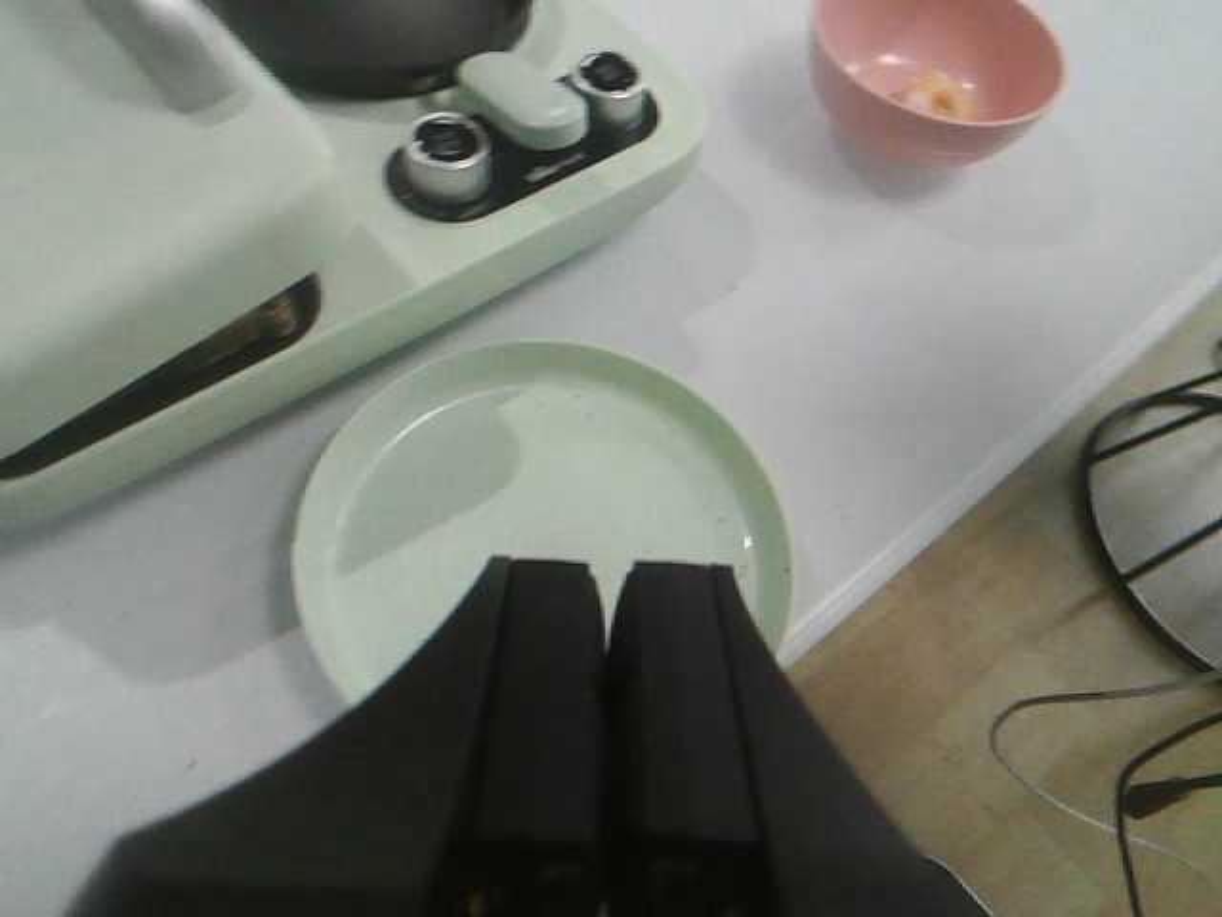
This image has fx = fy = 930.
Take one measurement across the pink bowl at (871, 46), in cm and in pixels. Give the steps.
Physical span ≈ 12.8 cm
Edge pixels: (814, 83), (1062, 83)
Apparent span = 1062 - 814 = 248 px
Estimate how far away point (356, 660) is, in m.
0.332
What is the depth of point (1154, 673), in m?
1.262
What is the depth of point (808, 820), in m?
0.072
